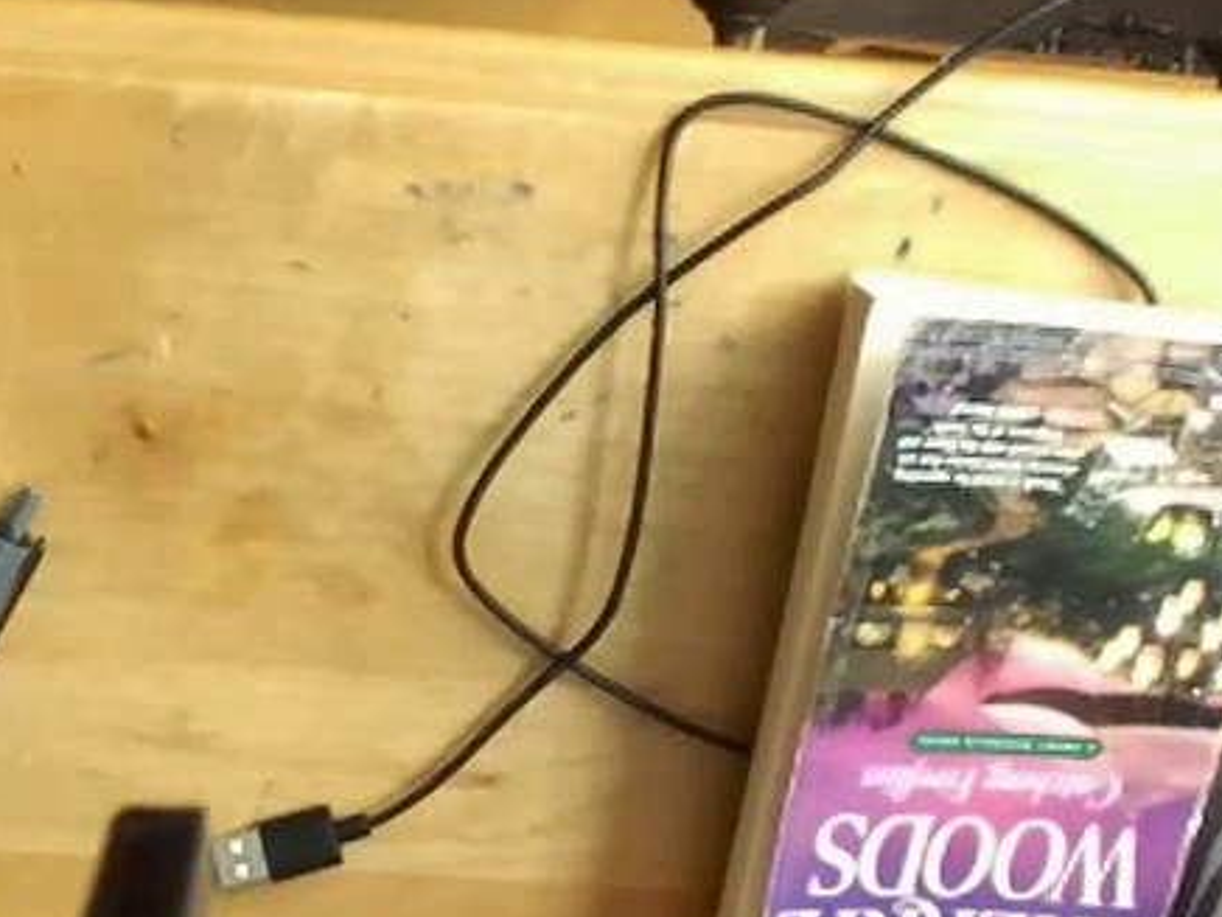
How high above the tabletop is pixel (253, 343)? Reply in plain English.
Its height is 0.00m.
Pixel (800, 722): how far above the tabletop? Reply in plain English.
Its height is 0.05m.
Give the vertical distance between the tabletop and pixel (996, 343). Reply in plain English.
Its height is 0.05m.
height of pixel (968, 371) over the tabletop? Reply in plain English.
It's 0.05m up.
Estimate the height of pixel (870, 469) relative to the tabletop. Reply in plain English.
It's 0.05m up.
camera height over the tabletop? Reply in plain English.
The camera is at 0.45m.
